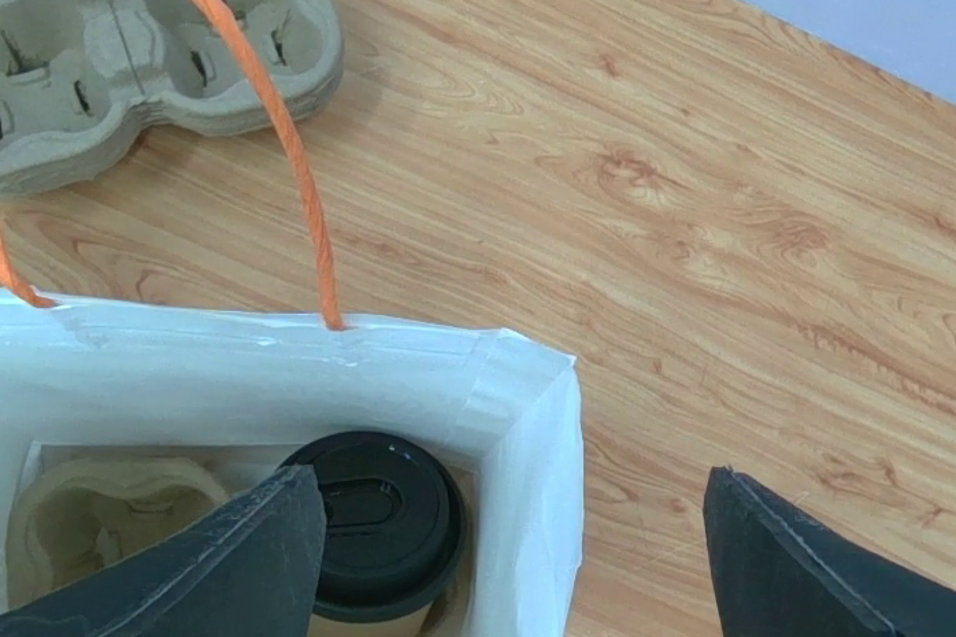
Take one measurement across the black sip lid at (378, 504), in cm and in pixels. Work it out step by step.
Real size ≈ 8.1 cm
Endpoints: (364, 431), (400, 615)
Apparent size = √((400 - 364)² + (615 - 431)²) = 187 px
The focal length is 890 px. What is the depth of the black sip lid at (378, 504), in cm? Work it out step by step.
Distance from the camera = focal length × real size / apparent size = 890 × 8.1 / 187 = 38.6 cm
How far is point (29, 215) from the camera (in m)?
0.480
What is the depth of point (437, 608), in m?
0.450
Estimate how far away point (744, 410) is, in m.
0.538
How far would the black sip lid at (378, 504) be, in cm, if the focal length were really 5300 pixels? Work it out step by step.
Distance from the camera = focal length × real size / apparent size = 5300 × 8.1 / 187 = 229.6 cm
